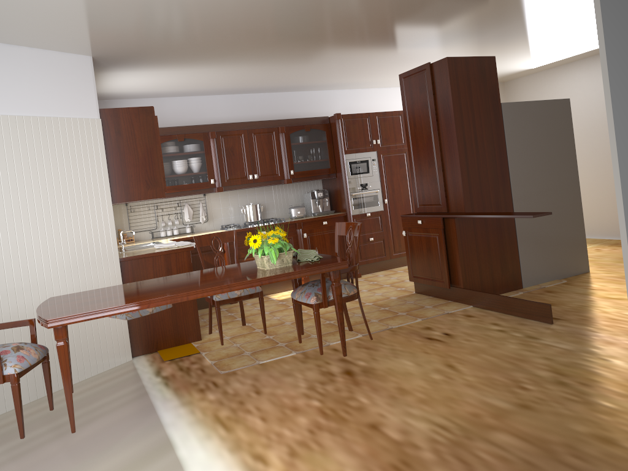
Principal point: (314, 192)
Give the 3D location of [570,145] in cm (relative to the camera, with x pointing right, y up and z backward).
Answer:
(256, 46, -542)

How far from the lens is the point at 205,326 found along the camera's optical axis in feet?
16.8

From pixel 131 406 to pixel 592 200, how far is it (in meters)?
6.56

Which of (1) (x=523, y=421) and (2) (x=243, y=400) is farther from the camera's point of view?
(2) (x=243, y=400)

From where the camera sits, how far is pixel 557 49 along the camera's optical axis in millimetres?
6437

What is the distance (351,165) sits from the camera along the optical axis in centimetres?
677

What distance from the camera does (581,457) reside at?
218 centimetres

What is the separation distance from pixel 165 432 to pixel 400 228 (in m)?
4.62

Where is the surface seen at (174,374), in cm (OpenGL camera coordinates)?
(-99, -130, -386)

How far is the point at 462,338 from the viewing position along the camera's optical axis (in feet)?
12.7

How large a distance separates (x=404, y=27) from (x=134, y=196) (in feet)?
8.79

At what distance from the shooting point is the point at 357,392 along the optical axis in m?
3.14

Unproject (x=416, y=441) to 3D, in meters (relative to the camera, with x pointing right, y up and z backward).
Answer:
(0.47, -1.14, -2.48)

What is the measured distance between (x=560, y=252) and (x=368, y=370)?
282 cm

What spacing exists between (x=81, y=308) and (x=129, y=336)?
6.23 feet

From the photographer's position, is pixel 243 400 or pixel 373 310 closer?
pixel 243 400

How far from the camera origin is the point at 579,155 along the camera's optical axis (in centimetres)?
756

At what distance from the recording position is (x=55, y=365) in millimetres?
3824

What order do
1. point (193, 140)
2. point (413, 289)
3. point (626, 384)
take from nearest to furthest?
point (626, 384), point (413, 289), point (193, 140)

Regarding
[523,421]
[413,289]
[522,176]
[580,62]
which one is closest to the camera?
[523,421]

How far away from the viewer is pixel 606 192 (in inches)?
286

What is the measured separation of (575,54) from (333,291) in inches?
218
